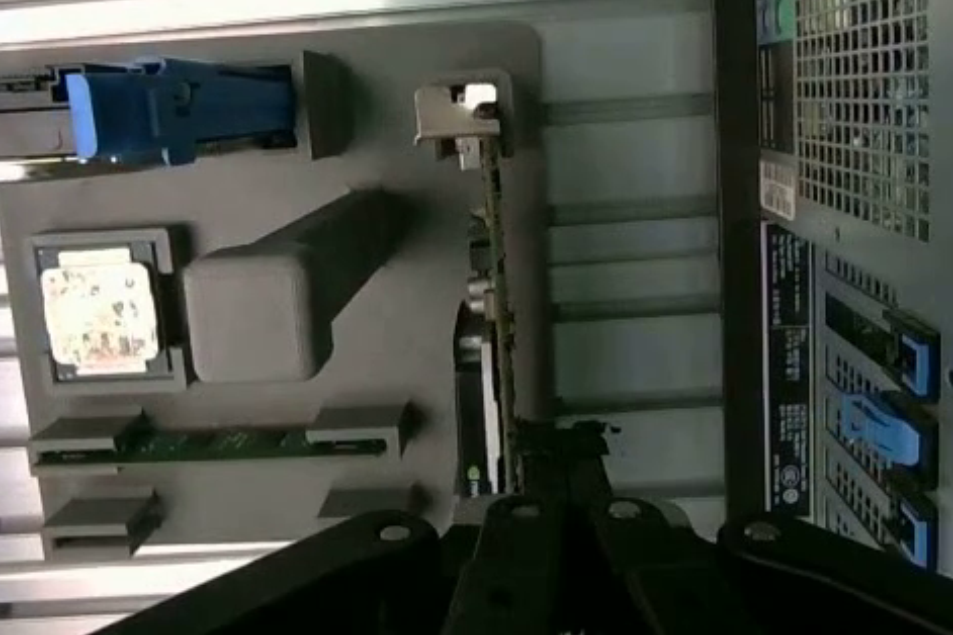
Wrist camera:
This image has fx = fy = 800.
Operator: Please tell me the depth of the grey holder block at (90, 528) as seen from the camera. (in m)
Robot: ~0.310 m
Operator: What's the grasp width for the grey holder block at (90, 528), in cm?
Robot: ~2.6 cm
